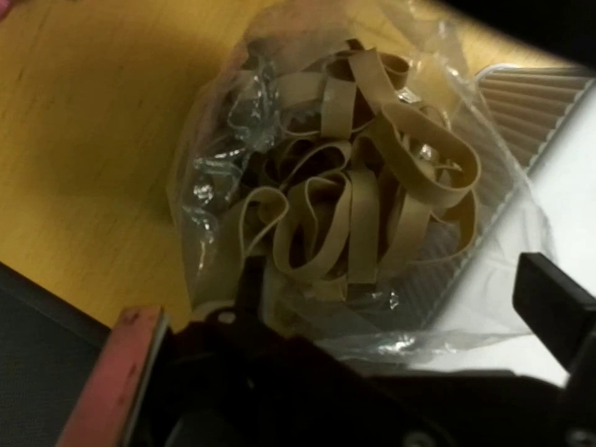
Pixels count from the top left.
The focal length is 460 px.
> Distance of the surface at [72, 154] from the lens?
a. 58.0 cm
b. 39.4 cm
b. 39.4 cm
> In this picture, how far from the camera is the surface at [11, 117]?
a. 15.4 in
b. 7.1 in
a. 15.4 in
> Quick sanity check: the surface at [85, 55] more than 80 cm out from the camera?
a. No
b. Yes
a. No
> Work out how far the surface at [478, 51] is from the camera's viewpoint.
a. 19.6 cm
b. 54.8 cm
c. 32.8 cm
c. 32.8 cm
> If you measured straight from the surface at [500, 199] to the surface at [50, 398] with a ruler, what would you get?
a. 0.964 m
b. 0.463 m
b. 0.463 m
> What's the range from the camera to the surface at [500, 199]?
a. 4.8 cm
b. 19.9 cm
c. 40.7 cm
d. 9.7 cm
b. 19.9 cm
